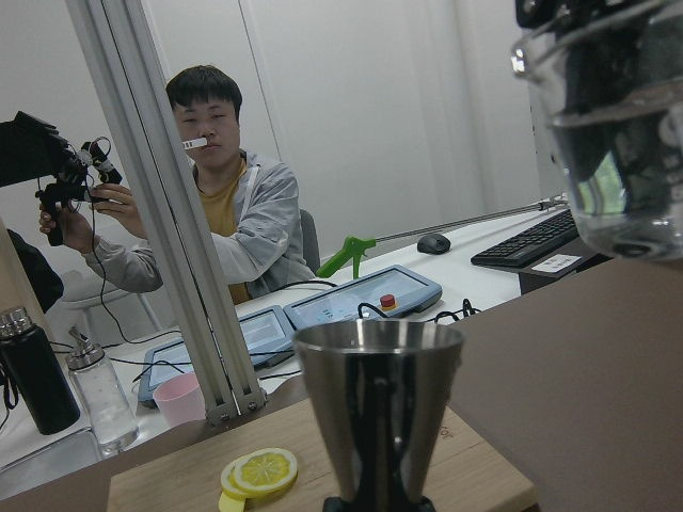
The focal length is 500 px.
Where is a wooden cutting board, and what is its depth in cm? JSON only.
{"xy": [471, 479], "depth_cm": 39.1}
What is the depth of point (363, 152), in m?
2.662
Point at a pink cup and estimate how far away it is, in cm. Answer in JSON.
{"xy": [178, 397], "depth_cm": 71.7}
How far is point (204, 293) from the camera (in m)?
0.539
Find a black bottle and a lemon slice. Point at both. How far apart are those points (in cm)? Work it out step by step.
Black bottle: pixel (27, 356), depth ≈ 82.9 cm
Lemon slice: pixel (264, 472), depth ≈ 44.1 cm
Difference across the image ≈ 45.9 cm
Depth difference = 82.9 − 44.1 = 38.8 cm
Straight-line distance = √(difference across the image² + depth difference²) = √(45.9² + 38.8²) = 60.1 cm
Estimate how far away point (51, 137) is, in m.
1.024
